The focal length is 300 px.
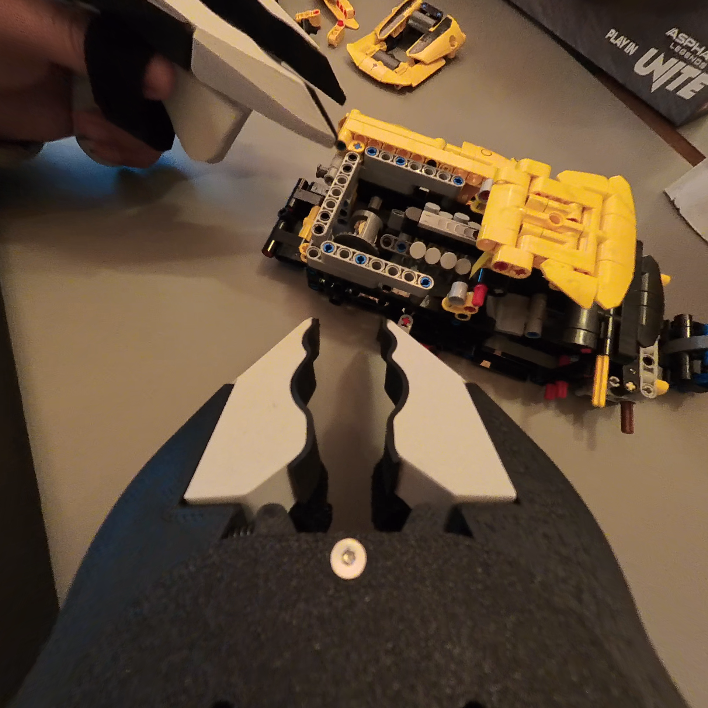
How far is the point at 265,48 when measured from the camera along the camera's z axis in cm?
15.8

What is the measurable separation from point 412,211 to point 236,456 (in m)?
0.13

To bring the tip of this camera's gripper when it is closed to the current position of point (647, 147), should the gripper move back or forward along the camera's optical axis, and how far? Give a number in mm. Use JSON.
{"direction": "forward", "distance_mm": 97}

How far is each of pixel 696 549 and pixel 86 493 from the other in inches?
11.64

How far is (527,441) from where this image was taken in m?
0.07

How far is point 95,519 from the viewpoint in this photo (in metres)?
0.13

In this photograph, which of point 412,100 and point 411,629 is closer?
point 411,629

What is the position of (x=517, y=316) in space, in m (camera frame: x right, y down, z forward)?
(0.089, -0.020, 0.161)

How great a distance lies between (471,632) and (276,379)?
0.07 metres

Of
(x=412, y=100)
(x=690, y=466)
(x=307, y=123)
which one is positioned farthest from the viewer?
(x=412, y=100)

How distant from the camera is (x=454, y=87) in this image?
25.7 centimetres

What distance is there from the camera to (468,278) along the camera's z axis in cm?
14.7

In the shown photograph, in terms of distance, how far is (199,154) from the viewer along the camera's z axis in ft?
0.51

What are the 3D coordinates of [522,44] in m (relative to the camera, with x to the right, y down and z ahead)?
(0.163, -0.299, 0.286)

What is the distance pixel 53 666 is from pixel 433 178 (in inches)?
7.69

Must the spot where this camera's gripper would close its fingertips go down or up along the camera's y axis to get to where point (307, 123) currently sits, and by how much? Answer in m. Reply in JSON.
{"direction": "up", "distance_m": 0.093}

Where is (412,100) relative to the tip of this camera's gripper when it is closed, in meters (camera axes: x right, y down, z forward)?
(0.049, -0.196, 0.095)

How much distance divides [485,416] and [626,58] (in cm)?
38.2

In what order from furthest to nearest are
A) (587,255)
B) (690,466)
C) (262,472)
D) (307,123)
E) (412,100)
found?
1. (412,100)
2. (690,466)
3. (307,123)
4. (587,255)
5. (262,472)

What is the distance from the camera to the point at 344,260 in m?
0.14

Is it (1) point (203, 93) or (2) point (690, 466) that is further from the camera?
(2) point (690, 466)

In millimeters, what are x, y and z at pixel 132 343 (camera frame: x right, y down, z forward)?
(-121, -6, 163)

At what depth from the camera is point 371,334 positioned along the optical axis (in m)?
0.17

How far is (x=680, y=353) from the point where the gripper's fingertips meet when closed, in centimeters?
18.2

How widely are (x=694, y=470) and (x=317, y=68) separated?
30.1 cm

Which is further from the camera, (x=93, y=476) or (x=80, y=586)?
(x=93, y=476)

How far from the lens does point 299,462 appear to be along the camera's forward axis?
6.9 centimetres
